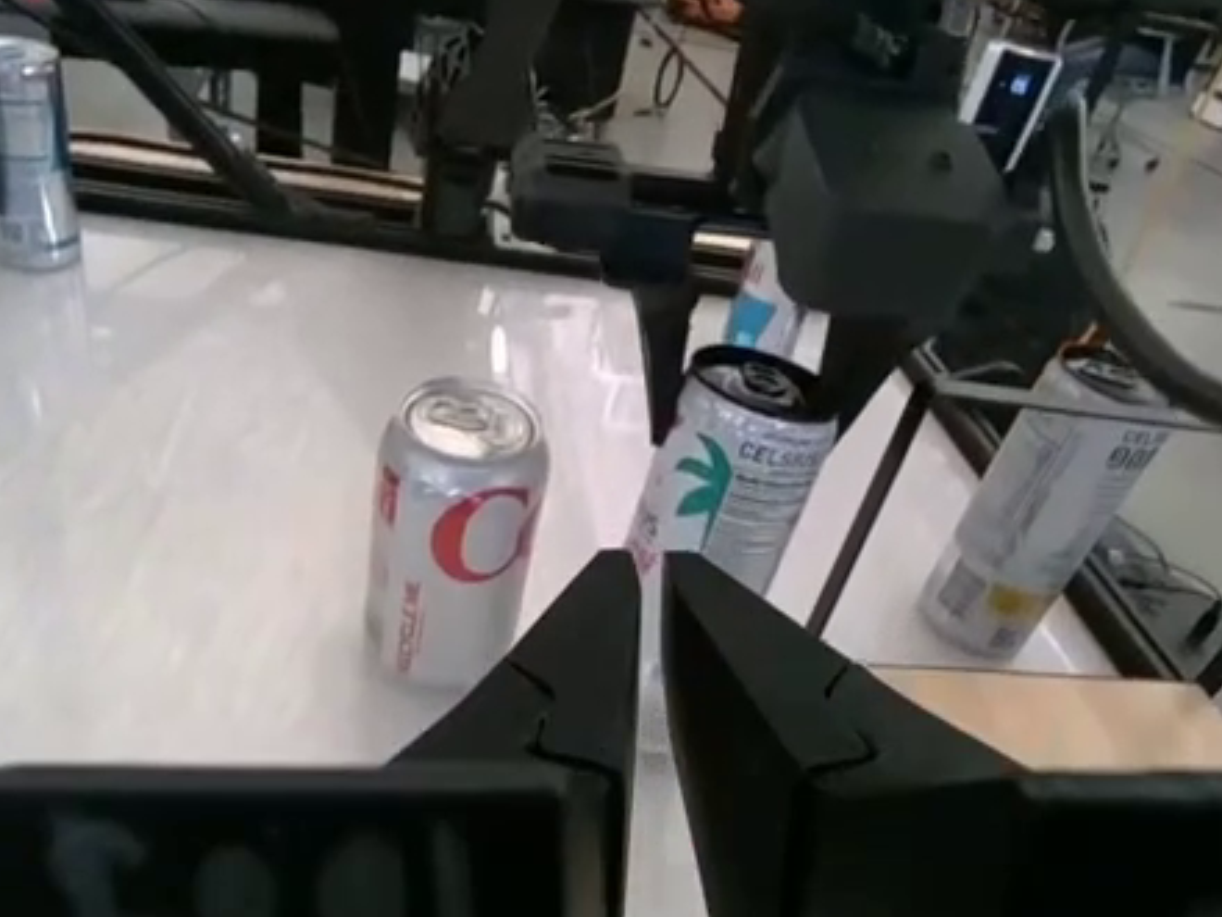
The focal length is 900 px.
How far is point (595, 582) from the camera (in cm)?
9.4
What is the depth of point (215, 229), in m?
0.692
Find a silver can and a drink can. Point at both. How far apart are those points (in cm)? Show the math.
Silver can: at (9, 65), depth ≈ 53.2 cm
Drink can: at (1070, 459), depth ≈ 39.6 cm
Offset in the image plane ≈ 60.2 cm
Depth offset = 53.2 - 39.6 = 13.6 cm
Distance = sqrt(offset in the image plane^2 + depth offset^2) = sqrt(60.2^2 + 13.6^2) = 61.7 cm
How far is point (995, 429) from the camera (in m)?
0.645
